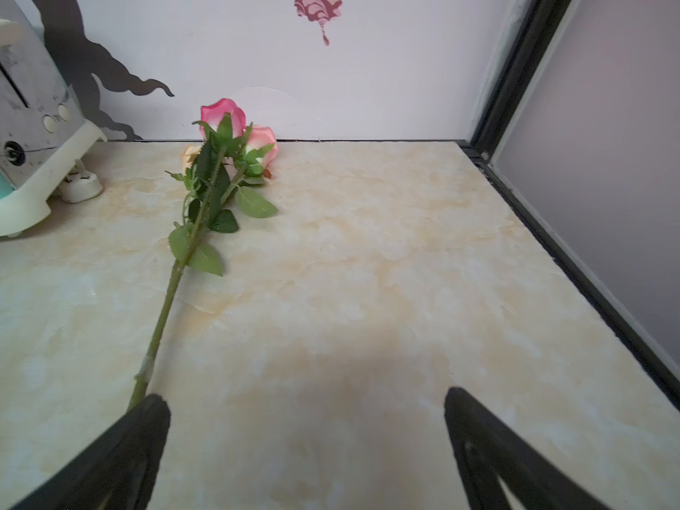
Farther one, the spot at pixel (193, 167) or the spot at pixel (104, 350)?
spot at pixel (193, 167)
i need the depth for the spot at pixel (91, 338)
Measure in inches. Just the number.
7.7
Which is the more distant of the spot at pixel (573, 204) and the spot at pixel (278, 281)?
spot at pixel (573, 204)
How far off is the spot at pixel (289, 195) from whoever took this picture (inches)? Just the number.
13.3
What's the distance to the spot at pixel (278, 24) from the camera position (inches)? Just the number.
14.5
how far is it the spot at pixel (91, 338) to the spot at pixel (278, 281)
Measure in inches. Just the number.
5.8
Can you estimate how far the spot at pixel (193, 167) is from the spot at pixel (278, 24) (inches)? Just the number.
9.2
